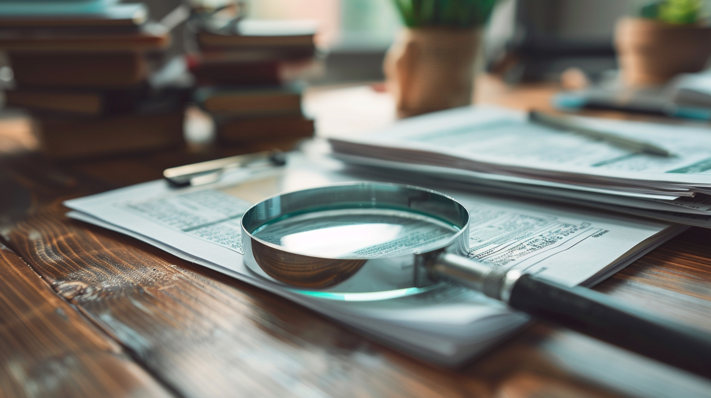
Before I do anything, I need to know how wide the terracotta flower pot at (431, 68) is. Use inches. 3.7 in
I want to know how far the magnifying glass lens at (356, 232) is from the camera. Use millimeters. 314 mm
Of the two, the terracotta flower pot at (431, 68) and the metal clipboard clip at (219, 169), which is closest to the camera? the metal clipboard clip
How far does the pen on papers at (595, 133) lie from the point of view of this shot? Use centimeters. 44.8 cm
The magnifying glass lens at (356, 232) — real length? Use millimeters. 94 mm
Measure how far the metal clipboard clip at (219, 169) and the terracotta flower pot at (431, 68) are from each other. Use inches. 9.7 in
